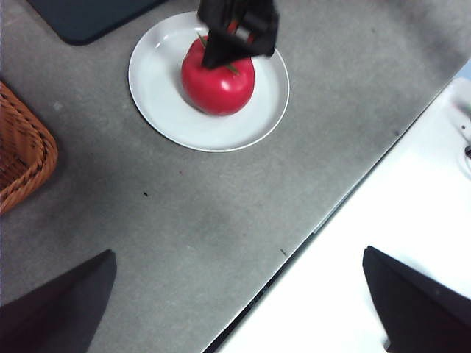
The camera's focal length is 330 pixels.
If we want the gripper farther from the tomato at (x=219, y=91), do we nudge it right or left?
right

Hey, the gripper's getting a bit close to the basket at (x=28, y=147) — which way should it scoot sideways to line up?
left

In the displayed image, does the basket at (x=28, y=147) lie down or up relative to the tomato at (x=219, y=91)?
down

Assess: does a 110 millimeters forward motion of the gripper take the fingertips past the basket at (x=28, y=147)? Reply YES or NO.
NO.

